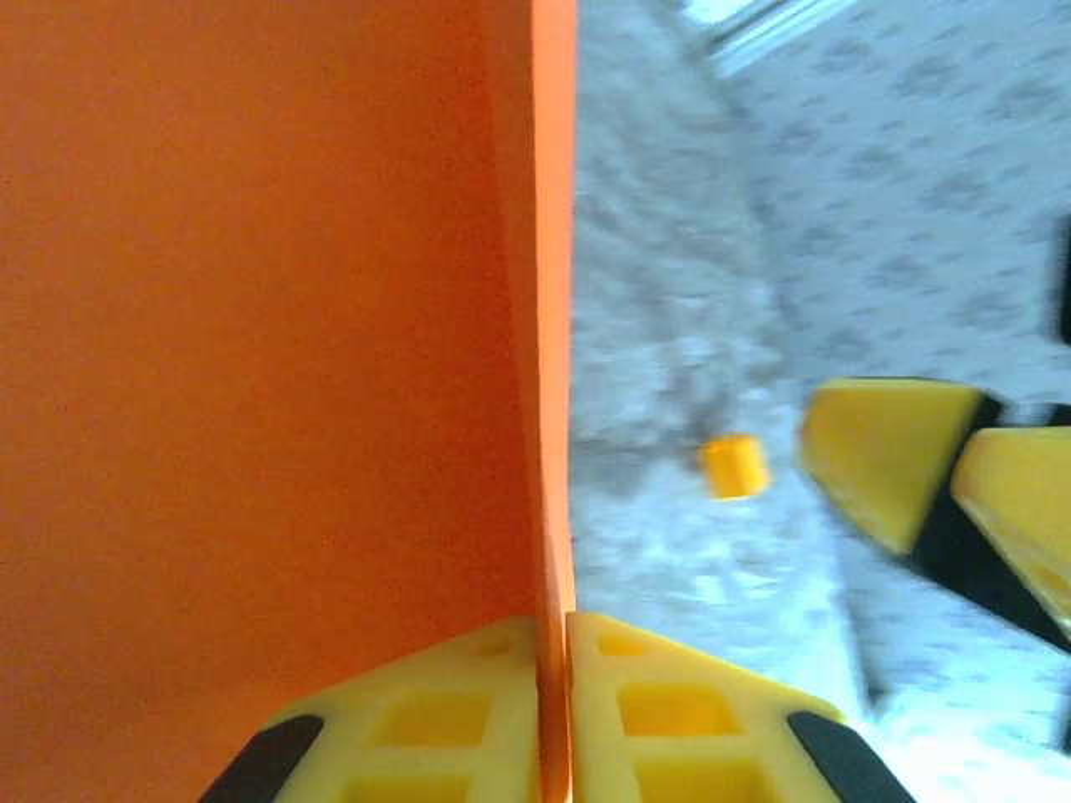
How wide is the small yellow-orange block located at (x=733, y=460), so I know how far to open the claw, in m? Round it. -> 0.04 metres
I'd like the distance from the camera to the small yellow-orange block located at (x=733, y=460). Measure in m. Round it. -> 0.48 metres
